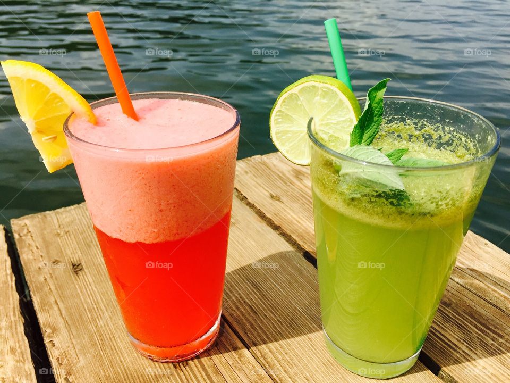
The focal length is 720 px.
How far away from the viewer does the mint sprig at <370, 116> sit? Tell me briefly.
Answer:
It's about 0.340 metres away.
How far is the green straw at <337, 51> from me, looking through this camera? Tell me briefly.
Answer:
It's roughly 0.385 metres from the lens.
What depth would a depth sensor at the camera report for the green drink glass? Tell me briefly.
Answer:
The depth is 0.331 metres.
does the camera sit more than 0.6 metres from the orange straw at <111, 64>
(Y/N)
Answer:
N.
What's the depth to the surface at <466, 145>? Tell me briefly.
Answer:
0.360 metres or so.
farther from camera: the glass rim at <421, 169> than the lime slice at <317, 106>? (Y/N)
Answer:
N.
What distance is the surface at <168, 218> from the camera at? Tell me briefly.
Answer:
It's roughly 0.337 metres from the lens.
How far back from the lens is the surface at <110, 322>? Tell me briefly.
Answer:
The depth is 0.391 metres.
